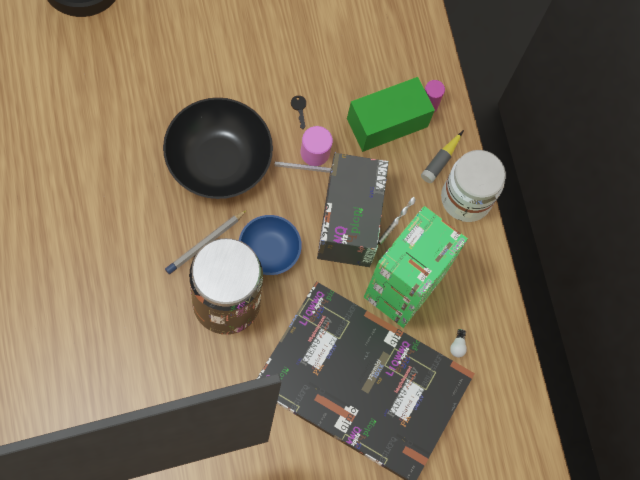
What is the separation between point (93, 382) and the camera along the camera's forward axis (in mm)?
1419

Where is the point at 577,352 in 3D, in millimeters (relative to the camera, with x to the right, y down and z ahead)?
(516, 226, 2305)

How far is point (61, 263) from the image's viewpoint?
1463 mm

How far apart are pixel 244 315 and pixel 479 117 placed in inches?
50.55

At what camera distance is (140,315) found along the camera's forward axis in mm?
1450

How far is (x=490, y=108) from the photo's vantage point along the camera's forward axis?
2.537 m

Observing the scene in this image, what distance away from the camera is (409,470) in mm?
1399

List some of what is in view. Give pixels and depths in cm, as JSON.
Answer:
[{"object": "bowl", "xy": [273, 242], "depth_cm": 148.8}, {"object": "pencil", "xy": [202, 242], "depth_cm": 147.5}]

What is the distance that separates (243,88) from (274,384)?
698 mm

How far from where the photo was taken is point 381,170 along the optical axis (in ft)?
4.756

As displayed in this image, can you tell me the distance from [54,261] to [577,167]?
106.6cm

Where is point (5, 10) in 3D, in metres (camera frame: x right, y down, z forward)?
(-0.429, -0.313, 1.567)

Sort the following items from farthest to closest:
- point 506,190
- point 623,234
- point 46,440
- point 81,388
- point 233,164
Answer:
point 506,190 > point 623,234 > point 233,164 > point 81,388 > point 46,440

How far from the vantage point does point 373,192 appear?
1.440 meters

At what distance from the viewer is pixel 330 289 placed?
1462mm

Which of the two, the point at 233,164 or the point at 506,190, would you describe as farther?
the point at 506,190

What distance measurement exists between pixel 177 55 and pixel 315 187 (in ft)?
0.871

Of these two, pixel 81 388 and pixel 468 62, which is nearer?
pixel 81 388
